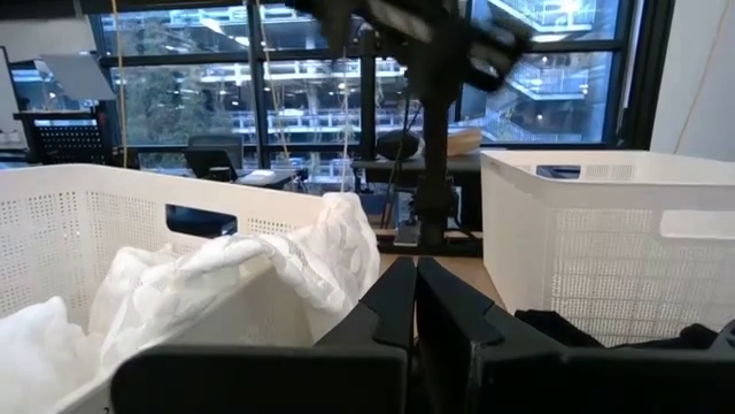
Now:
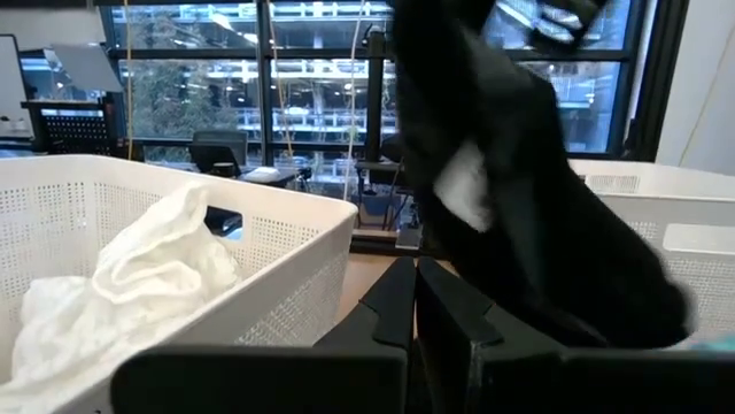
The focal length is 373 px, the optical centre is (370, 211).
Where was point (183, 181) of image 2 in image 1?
[178, 186]
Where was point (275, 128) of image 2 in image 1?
[270, 130]
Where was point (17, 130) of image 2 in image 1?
[11, 142]
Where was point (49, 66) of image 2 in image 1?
[41, 76]
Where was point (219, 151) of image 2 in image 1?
[215, 155]
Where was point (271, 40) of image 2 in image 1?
[263, 43]
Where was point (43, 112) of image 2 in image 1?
[36, 122]
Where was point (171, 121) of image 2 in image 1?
[166, 127]
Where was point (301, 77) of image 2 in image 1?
[294, 78]
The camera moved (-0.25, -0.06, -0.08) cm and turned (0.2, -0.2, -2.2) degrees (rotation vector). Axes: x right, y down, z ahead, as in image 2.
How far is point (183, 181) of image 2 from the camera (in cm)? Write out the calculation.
Match in image 1: (178, 186)
Lens distortion: small
With the camera's turn undone = (178, 186) rotated by (-0.2, 0.2, 2.2) degrees = (181, 180)
Parallax in x = 181 - 183 = -2 px, too small to triangulate
Depth ≈ 33.6 cm
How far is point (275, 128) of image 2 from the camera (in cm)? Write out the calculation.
Match in image 1: (270, 130)
Lens distortion: small
With the camera's turn undone = (270, 130) rotated by (-0.2, 0.2, 2.2) degrees = (275, 128)
Parallax in x = 275 - 275 = 0 px, too small to triangulate
Depth ≈ 332.5 cm
